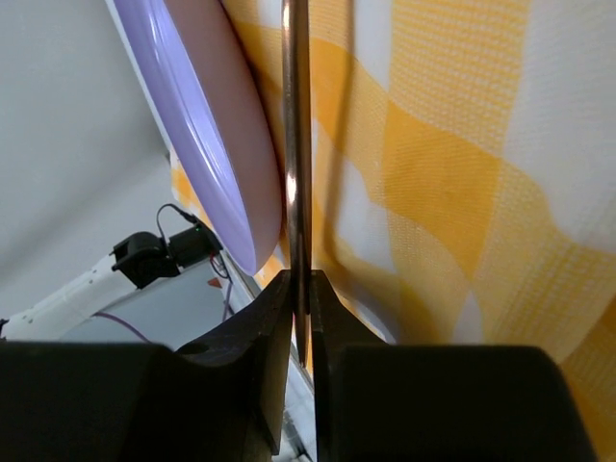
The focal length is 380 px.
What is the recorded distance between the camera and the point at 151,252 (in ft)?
1.98

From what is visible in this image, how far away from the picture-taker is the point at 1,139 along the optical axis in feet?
2.26

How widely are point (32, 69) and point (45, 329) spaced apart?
1.484 ft

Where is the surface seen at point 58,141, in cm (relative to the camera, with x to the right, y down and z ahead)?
(-50.8, -17.0, 73.5)

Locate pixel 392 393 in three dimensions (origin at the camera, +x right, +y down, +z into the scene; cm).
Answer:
(0.6, 1.4, 3.1)

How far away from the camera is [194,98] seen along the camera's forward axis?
0.27 metres

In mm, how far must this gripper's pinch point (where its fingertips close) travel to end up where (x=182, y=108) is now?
205

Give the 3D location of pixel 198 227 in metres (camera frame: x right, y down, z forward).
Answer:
(-0.204, -0.001, 0.653)

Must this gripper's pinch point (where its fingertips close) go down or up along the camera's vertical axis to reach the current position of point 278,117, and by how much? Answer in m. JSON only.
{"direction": "up", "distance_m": 0.063}

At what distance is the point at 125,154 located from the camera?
0.81m

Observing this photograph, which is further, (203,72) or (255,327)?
(203,72)

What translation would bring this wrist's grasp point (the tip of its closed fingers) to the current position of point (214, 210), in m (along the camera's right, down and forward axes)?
(-0.073, -0.033, 0.143)

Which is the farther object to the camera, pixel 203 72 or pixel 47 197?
pixel 47 197

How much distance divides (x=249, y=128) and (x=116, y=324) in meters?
0.83

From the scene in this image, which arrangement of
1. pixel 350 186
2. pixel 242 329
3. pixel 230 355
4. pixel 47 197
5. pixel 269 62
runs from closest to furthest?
pixel 230 355 → pixel 242 329 → pixel 350 186 → pixel 269 62 → pixel 47 197

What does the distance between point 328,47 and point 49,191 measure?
87.4 centimetres

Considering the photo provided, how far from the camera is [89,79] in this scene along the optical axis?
2.323 feet

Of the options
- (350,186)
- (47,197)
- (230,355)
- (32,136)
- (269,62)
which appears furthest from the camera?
(47,197)

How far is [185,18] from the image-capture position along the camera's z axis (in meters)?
0.12

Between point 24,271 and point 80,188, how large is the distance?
0.23 m

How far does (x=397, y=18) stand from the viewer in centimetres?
7.0

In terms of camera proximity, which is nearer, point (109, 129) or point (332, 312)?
point (332, 312)

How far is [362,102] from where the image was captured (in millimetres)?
92

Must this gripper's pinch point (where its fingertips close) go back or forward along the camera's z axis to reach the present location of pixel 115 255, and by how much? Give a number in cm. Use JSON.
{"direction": "forward", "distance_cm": 45.8}

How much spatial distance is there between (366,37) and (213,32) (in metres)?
0.07

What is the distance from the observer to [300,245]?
0.12 metres

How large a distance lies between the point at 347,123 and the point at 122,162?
0.84 meters
